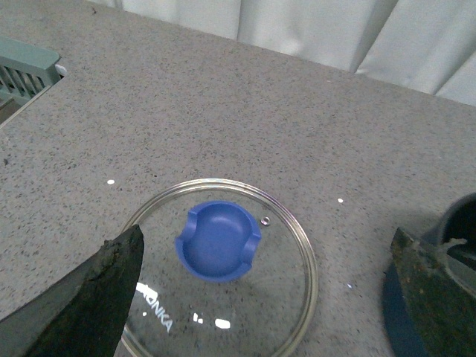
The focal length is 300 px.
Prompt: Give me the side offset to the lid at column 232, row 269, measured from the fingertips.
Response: 1.4 centimeters to the left.

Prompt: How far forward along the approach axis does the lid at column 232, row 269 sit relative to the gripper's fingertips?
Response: 6.1 centimeters.

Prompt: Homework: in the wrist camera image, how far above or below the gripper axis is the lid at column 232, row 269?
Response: 7.9 centimeters down.

